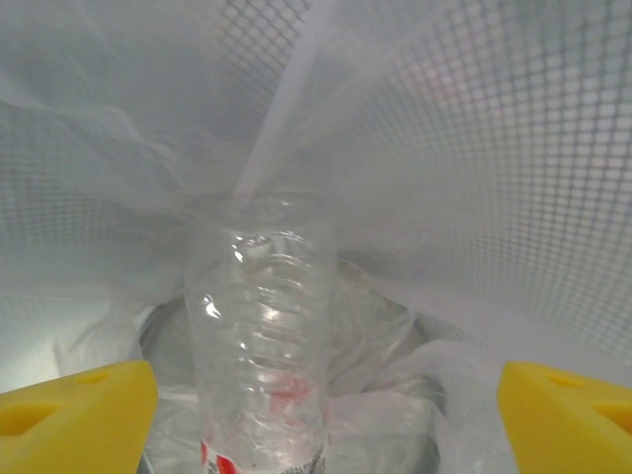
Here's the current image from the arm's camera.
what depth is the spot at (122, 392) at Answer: 3.1 inches
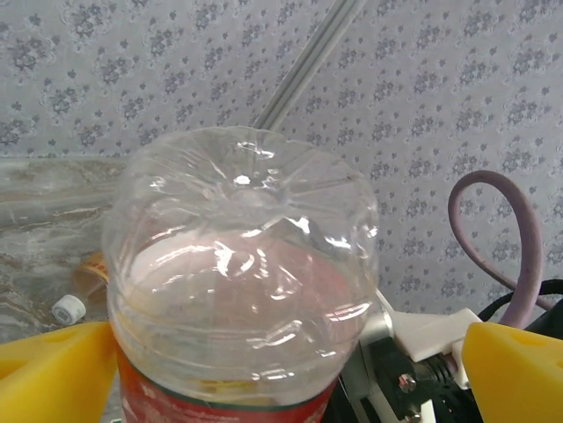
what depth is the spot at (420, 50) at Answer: 27.2 inches
